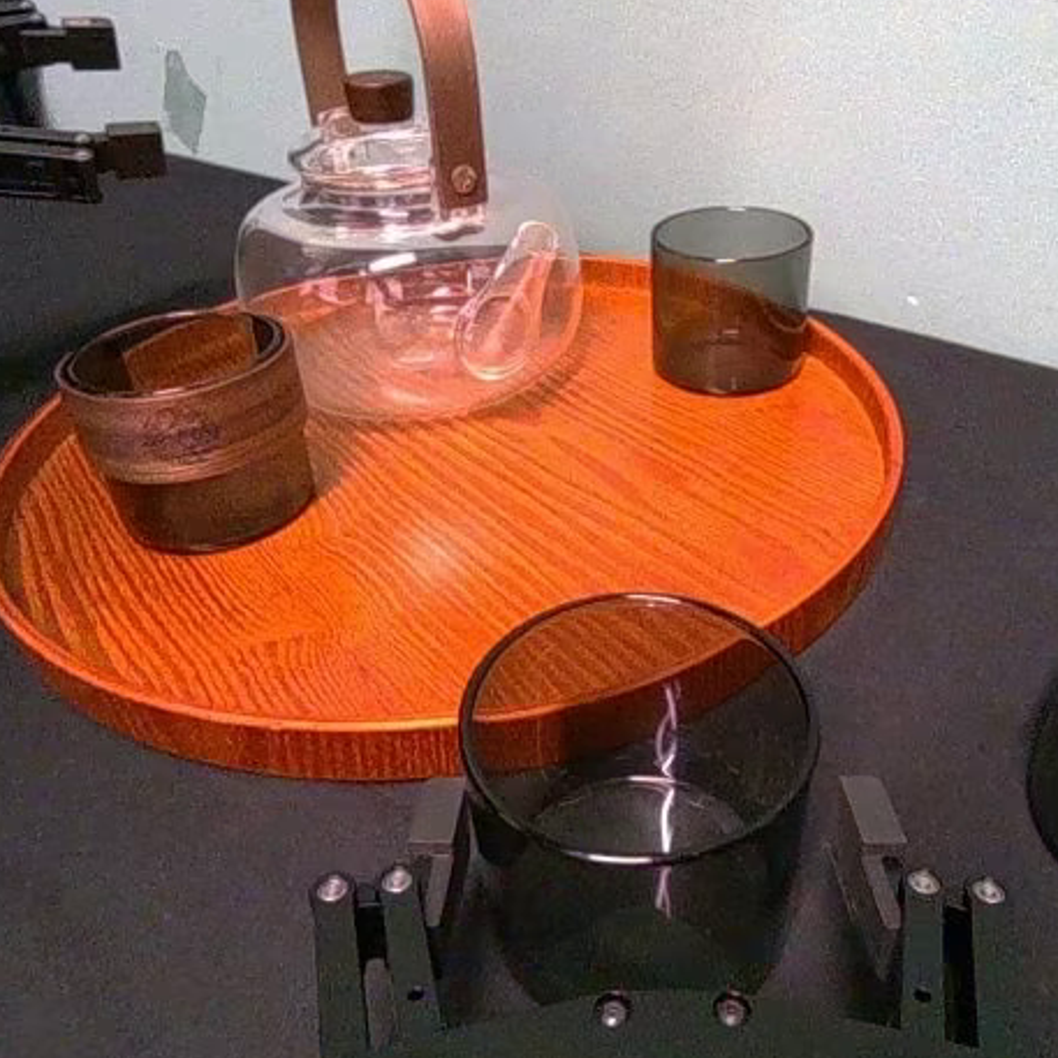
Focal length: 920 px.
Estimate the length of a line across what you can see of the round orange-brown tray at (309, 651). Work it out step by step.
Physical size ≈ 28.7 cm
Edge pixels: (26, 647), (896, 414)
Apparent size = √((896 − 26)² + (647 − 414)²) = 901 px
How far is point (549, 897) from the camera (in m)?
0.164
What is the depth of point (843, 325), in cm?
45.0
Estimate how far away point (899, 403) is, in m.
0.379
